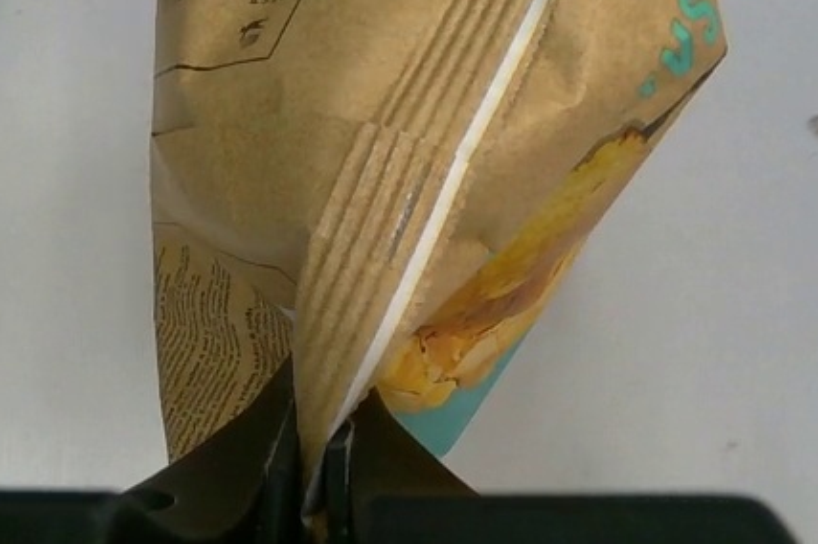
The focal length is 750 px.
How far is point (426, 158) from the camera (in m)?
0.096
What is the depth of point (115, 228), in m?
0.480
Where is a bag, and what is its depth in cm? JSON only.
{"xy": [416, 41], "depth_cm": 10.1}
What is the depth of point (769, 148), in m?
0.568
